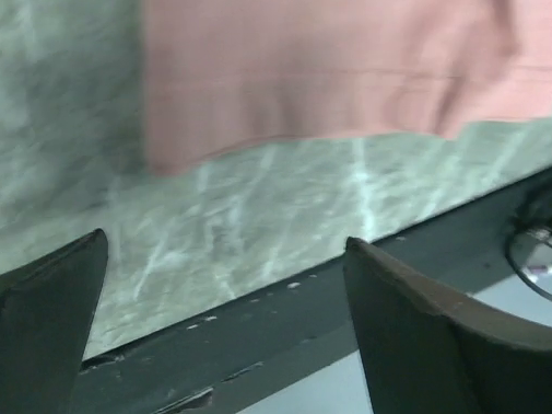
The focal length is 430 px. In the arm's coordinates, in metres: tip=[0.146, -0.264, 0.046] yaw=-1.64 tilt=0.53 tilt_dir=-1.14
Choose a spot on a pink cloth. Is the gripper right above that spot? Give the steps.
Pink cloth: pixel (288, 32)
Going straight down, the gripper lands at: (185, 186)
Gap right in the image ≈ 0.043 m
Gap up in the image ≈ 0.057 m
Image right, in the arm's axes = (cos(yaw), sin(yaw)) = (cos(-1.64), sin(-1.64)) = (-0.069, -0.998)
Image up, in the arm's axes = (-sin(yaw), cos(yaw)) = (0.998, -0.069)
Move = gap right × image right + gap up × image up = 0.043 × (-0.069, -0.998) + 0.057 × (0.998, -0.069) = (0.054, -0.047) m
Target = tip + move = (0.146, -0.264) + (0.054, -0.047) = (0.200, -0.311) m
Distance to move = √(0.054² + (-0.047)²) = 0.072 m
Lined up (within 0.02 m)? 0.072 ≥ 0.02, so no
